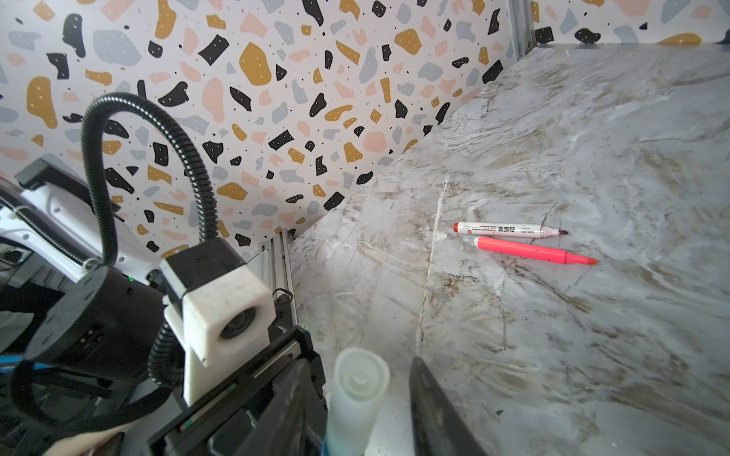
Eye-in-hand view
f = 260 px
[request] Suppose wrapping paper unrolled sideways across the frame reached the translucent white pen cap @ (357, 394) first and the pink-red pen @ (529, 251) second. Which edge, left or right, did it start at?
[reply] left
[request] If the arm must approach the white-barrelled pen @ (510, 230) from the side without crossing over the translucent white pen cap @ (357, 394) in the image, should it come from the left or right?
[reply] right
[request] Using a camera frame where z increases straight out from the lens, is the z value of the translucent white pen cap @ (357, 394) smaller than that of the pink-red pen @ (529, 251)?
[reply] yes
[request] Would an on-camera flash light the white-barrelled pen @ (510, 230) less strongly than the translucent white pen cap @ (357, 394)?
[reply] yes
